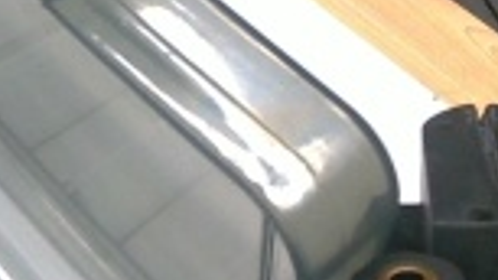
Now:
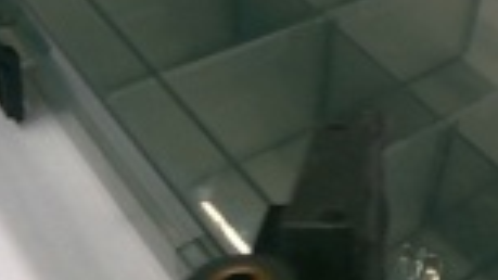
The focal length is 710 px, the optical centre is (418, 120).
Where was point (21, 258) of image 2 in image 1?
out of view
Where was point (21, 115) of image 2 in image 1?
out of view
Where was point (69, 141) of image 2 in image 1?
out of view
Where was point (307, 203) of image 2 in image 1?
on the gripper
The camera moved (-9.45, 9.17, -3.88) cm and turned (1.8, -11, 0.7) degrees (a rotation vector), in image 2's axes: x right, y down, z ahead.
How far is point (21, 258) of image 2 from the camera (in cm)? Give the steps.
Match in image 1: out of view, so can't triangulate
Depth ≈ 17.4 cm
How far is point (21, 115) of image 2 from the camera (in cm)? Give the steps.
Match in image 1: out of view, so can't triangulate
Depth ≈ 20.0 cm
